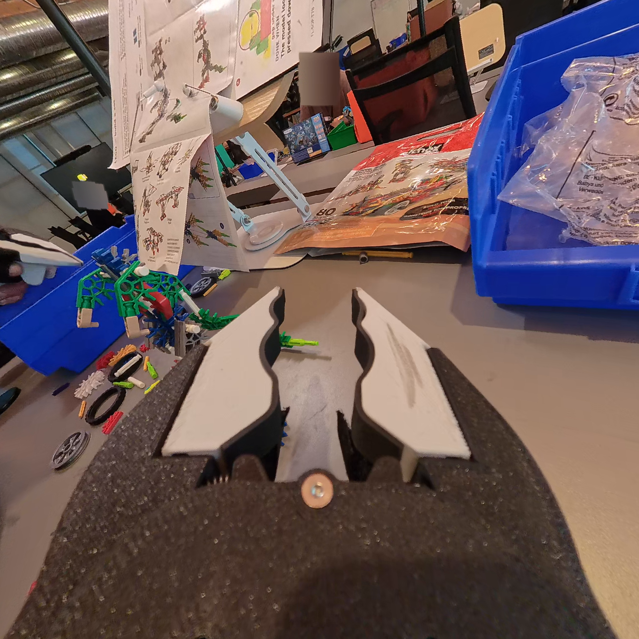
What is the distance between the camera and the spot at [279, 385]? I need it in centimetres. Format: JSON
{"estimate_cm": 22.5}
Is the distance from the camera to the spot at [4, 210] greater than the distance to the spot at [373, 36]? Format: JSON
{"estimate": true}
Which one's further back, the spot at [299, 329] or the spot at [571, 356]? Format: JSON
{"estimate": "spot at [299, 329]"}
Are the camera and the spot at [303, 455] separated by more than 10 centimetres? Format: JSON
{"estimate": true}
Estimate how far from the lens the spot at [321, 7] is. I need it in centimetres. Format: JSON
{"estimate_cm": 19.4}
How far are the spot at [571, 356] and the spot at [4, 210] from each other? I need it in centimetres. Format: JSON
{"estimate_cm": 775.0}
